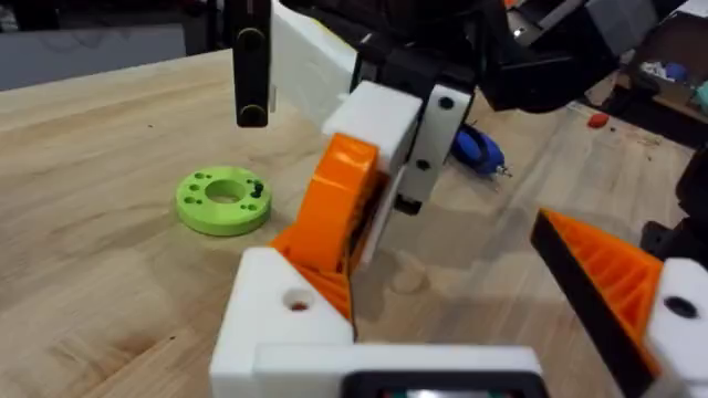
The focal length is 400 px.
Determine whether the green disc is narrower than 0.038 metres.
A: No
B: Yes
-> A
